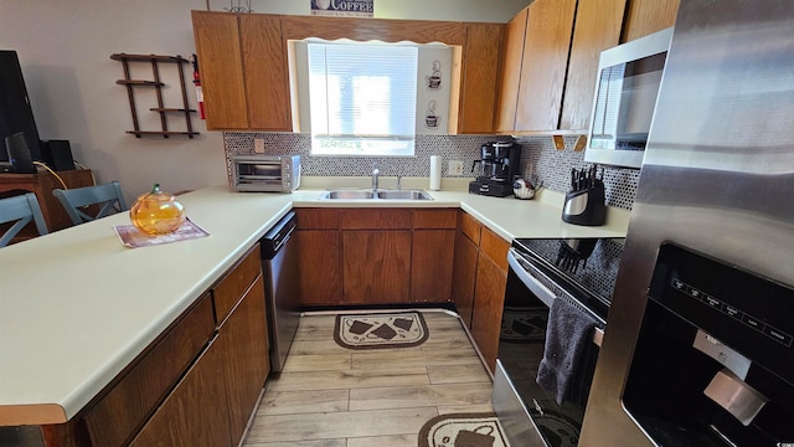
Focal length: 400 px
Looking at this photo, what's the depth of the dish towel?
(1) 2.56 meters (2) 4.95 meters (3) 9.55 meters (4) 1.33 meters
-> 4
Of the black coffee maker and the decorative placemat at pixel (149, 240), which lies nearer to the camera?
(1) the decorative placemat (2) the black coffee maker
-> 1
